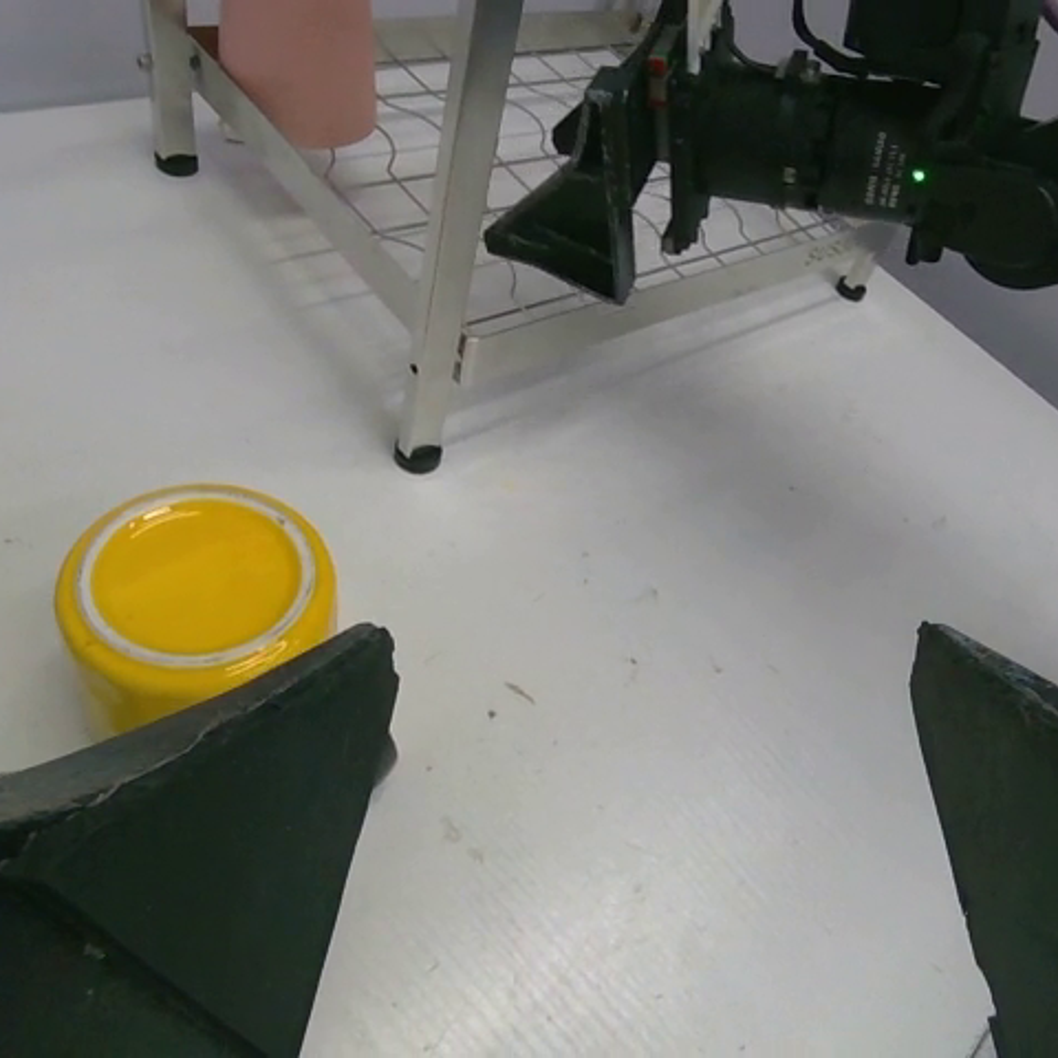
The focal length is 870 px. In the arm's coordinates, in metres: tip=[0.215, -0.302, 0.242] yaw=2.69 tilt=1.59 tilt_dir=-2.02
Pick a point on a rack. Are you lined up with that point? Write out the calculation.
Rack: at (474, 87)
Where the gripper would land, going straight down: (460, 970)
Offset right in the image ≈ -0.063 m
Offset up in the image ≈ 0.229 m
Image right, in the arm's axes = (cos(yaw), sin(yaw)) = (cos(2.69), sin(2.69)) = (-0.900, 0.436)
Image up, in the arm's axes = (-sin(yaw), cos(yaw)) = (-0.436, -0.900)
Move = offset right * image right + offset up * image up = -0.063 * (-0.900, 0.436) + 0.229 * (-0.436, -0.900) = (-0.043, -0.234) m
New position = tip + move = (0.215, -0.302) + (-0.043, -0.234) = (0.172, -0.536) m
Length of the move = sqrt((-0.043)^2 + (-0.234)^2) = 0.238 m
Lined up (within 0.02 m)? 0.238 >= 0.02, so no
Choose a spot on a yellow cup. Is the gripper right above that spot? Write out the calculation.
Yellow cup: at (197, 585)
Where the gripper would land, going straight down: (460, 970)
Offset right in the image ≈ -0.111 m
Offset up in the image ≈ 0.084 m
Image right, in the arm's axes = (cos(yaw), sin(yaw)) = (cos(2.69), sin(2.69)) = (-0.900, 0.436)
Image up, in the arm's axes = (-sin(yaw), cos(yaw)) = (-0.436, -0.900)
Move = offset right * image right + offset up * image up = -0.111 * (-0.900, 0.436) + 0.084 * (-0.436, -0.900) = (0.063, -0.124) m
New position = tip + move = (0.215, -0.302) + (0.063, -0.124) = (0.278, -0.426) m
Length of the move = sqrt(0.063^2 + (-0.124)^2) = 0.139 m
Lined up (within 0.02 m)? 0.139 >= 0.02, so no
